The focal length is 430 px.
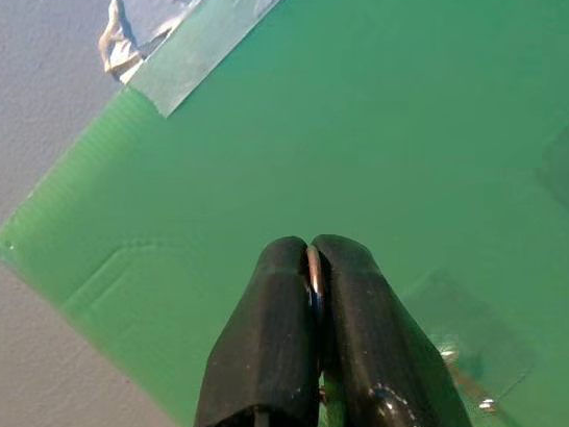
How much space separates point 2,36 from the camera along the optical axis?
0.17m

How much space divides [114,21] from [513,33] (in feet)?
0.50

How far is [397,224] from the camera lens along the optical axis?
0.545 feet

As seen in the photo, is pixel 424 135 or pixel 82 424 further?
pixel 82 424

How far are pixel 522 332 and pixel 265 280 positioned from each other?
134 mm

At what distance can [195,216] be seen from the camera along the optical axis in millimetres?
171

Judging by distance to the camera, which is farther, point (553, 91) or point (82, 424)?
point (82, 424)

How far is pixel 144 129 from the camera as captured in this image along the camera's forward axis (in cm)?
17.1

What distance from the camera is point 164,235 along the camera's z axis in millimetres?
173

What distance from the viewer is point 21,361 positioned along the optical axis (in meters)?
0.19

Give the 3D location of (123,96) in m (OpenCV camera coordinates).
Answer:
(-0.065, -0.047, 0.171)

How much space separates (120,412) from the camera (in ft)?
0.63

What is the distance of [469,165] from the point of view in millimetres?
162

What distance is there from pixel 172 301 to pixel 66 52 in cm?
11.2

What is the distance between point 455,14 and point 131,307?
0.566 ft

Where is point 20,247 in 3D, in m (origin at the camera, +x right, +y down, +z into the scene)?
(-0.114, 0.015, 0.179)

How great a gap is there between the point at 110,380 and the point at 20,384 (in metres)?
0.05

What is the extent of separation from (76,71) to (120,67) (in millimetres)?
19

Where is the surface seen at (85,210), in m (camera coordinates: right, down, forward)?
(-0.083, -0.001, 0.176)

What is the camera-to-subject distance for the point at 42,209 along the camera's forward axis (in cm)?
17.7
